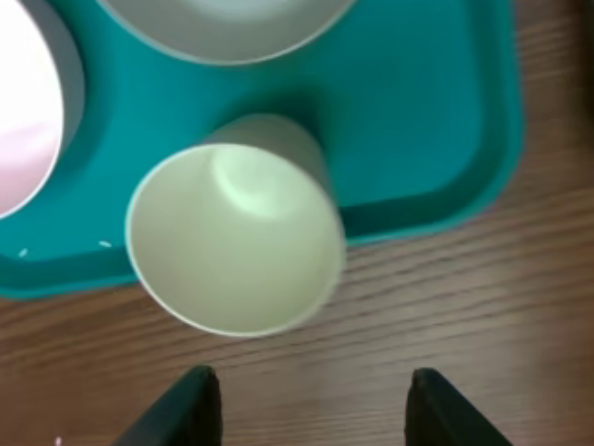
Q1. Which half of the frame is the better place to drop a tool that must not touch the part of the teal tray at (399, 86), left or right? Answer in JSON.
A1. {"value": "left"}

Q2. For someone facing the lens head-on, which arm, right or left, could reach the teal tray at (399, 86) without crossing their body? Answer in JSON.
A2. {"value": "left"}

